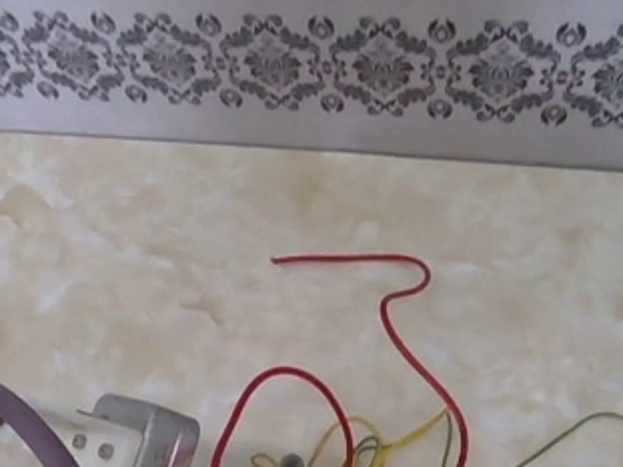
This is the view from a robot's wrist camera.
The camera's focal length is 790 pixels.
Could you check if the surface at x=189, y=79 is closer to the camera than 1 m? yes
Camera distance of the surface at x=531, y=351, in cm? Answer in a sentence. The estimated depth of the surface at x=531, y=351 from the camera is 41.2 cm.
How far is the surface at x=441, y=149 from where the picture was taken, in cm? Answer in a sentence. The surface at x=441, y=149 sits 47.5 cm from the camera.
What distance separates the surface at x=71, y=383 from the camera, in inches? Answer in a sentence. The z-distance from the camera to the surface at x=71, y=383 is 17.2 in.
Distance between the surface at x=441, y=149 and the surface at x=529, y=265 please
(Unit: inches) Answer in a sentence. In the real scene, the surface at x=441, y=149 and the surface at x=529, y=265 are separated by 3.4 in, point to point.
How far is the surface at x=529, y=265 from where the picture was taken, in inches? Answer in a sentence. The surface at x=529, y=265 has a depth from the camera of 17.2 in.
